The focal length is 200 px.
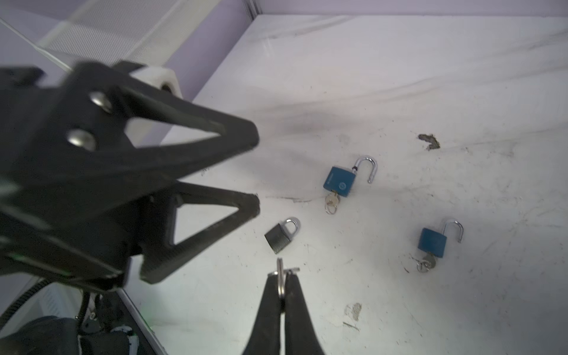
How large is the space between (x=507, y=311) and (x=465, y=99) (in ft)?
0.874

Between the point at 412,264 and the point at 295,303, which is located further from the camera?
the point at 412,264

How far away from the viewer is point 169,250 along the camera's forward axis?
12.2 cm

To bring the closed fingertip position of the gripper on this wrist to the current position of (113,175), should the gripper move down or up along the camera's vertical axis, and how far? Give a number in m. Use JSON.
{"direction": "up", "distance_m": 0.049}

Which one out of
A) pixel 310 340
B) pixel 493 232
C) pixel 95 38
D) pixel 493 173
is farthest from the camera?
pixel 95 38

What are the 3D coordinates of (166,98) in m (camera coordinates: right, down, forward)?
(-0.052, -0.031, 0.091)

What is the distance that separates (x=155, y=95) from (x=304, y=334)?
10.5 centimetres

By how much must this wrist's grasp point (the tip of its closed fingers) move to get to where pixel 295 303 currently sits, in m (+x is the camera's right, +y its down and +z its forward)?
(0.006, -0.005, -0.021)

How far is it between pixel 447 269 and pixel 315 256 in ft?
0.500

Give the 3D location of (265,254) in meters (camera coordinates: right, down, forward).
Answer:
(-0.023, 0.116, 0.299)

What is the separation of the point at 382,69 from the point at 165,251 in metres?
0.434

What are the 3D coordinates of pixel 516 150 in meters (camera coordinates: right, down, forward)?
(0.307, -0.026, 0.259)

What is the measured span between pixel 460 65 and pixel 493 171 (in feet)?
0.608

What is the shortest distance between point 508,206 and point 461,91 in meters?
0.177

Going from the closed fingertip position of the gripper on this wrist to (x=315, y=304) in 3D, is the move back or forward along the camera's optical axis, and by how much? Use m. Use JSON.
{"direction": "forward", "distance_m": 0.159}

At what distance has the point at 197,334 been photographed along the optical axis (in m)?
0.281

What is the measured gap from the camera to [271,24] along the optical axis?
567mm

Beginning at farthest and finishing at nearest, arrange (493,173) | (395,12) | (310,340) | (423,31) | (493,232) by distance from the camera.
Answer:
(395,12), (423,31), (493,173), (493,232), (310,340)

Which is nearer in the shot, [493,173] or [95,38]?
[493,173]

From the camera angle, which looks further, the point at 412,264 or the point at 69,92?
the point at 412,264

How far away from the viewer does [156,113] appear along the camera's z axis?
93 mm

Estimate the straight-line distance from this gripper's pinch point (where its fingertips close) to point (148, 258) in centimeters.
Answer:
8.0

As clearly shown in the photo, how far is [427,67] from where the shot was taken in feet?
1.157

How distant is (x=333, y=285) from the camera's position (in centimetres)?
25.7

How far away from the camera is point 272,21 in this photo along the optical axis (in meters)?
0.570

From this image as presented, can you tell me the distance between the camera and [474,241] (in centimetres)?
23.3

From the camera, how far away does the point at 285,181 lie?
1.121 ft
